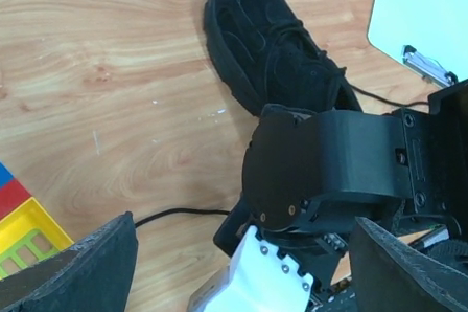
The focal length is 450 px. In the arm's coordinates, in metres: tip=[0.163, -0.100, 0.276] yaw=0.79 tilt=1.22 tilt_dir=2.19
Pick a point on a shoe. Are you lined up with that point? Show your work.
Shoe: pixel (273, 66)
Going straight down, the gripper lands at: (111, 272)
Gap right in the picture ≈ 0.120 m
Gap up in the picture ≈ 0.191 m
Picture right, in the arm's axes = (cos(yaw), sin(yaw)) = (cos(0.79), sin(0.79)) = (0.704, 0.710)
Picture up, in the arm's axes = (-sin(yaw), cos(yaw)) = (-0.710, 0.704)
Move = gap right × picture right + gap up × picture up = 0.120 × (0.704, 0.710) + 0.191 × (-0.710, 0.704) = (-0.051, 0.220) m
New position = tip + move = (0.163, -0.100) + (-0.051, 0.220) = (0.112, 0.120) m
Distance to move = √((-0.051)² + 0.220²) = 0.226 m
Lined up (within 0.02 m)? 0.226 ≥ 0.02, so no
